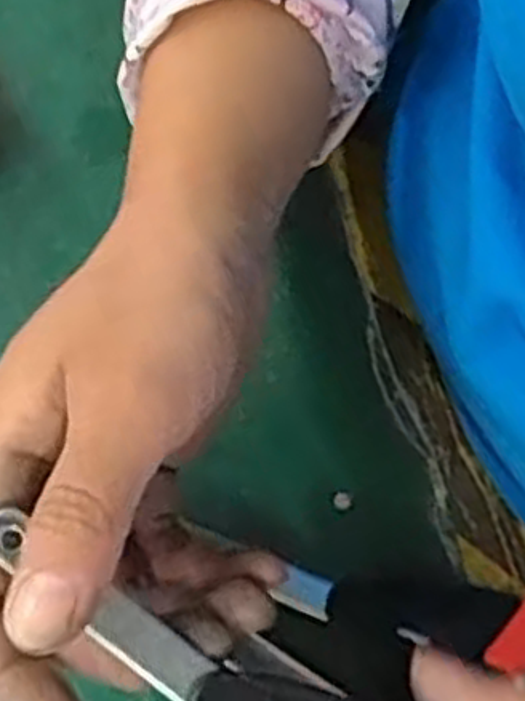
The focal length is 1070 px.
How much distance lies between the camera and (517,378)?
317 mm

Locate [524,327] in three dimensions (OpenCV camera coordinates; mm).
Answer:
(71, -7, 308)

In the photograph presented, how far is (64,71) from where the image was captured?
423mm

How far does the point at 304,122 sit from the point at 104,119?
0.122 m

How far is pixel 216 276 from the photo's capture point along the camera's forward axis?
0.901 ft

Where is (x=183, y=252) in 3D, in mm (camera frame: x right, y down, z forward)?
(-20, -25, 272)

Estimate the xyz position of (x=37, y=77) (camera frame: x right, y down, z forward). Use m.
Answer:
(-0.091, -0.111, 0.421)

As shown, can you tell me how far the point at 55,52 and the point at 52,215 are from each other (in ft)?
0.252

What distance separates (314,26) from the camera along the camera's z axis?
327 mm

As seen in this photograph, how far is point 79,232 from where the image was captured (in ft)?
1.316

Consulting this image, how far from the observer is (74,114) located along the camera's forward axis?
0.417 m

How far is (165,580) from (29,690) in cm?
5.5

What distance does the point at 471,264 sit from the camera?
322 mm

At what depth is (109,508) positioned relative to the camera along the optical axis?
24.6 centimetres

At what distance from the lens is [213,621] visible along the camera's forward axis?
272 millimetres
